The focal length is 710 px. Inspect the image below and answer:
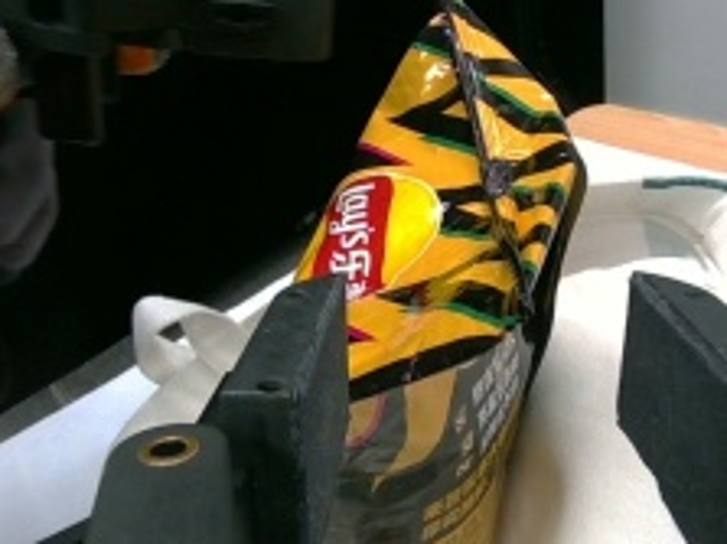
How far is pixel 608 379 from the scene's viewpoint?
23.2cm

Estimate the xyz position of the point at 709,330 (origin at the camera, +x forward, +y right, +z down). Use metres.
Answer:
(0.082, 0.042, 0.007)

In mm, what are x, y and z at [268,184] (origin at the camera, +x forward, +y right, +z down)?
(1436, -184, -175)

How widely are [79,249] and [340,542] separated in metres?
1.221

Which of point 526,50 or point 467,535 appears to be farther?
point 526,50

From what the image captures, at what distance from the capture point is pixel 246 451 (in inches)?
2.90

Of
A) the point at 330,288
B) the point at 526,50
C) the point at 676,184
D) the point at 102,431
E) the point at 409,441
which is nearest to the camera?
the point at 330,288

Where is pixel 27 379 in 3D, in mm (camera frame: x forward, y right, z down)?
(1347, -609, 198)

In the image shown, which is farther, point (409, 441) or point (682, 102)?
point (682, 102)

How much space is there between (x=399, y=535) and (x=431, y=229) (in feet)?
0.267

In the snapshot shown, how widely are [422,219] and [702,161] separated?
0.393 metres

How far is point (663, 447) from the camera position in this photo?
8.7cm

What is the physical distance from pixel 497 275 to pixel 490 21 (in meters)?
1.437

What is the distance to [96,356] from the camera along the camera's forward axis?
1.402 meters

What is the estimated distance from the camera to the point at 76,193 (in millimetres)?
1259

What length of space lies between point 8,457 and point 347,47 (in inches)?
45.43

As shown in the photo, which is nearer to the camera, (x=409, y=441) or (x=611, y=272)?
(x=409, y=441)

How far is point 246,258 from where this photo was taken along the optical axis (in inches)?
58.33

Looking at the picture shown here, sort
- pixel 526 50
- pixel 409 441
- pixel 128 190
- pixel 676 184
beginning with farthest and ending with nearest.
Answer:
pixel 526 50 → pixel 128 190 → pixel 676 184 → pixel 409 441

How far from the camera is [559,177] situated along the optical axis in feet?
0.628

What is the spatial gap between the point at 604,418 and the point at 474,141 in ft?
0.325

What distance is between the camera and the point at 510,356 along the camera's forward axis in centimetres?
18.2

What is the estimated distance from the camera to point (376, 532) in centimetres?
18.3
